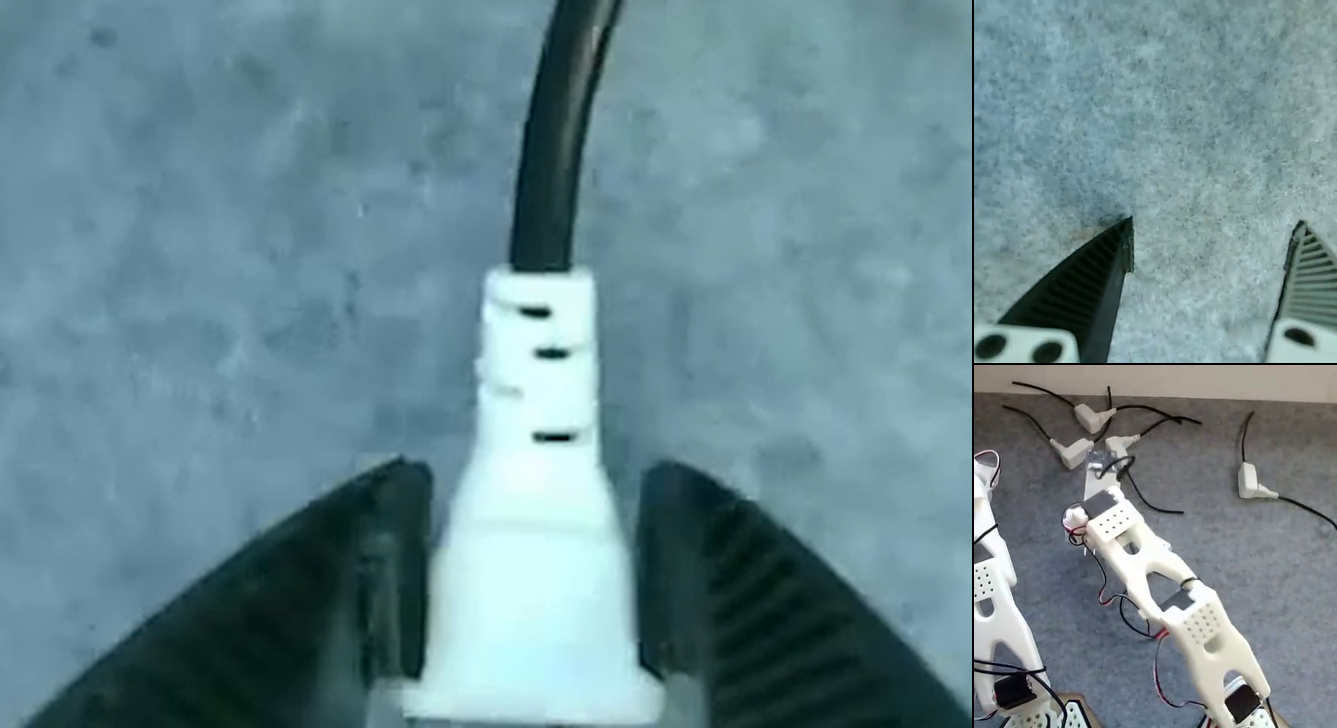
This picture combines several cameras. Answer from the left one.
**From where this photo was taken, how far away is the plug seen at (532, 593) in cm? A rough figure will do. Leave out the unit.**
11

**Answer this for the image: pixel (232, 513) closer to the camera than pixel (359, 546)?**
no

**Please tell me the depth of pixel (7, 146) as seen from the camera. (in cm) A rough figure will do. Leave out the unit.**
14

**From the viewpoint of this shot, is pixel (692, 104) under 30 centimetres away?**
yes

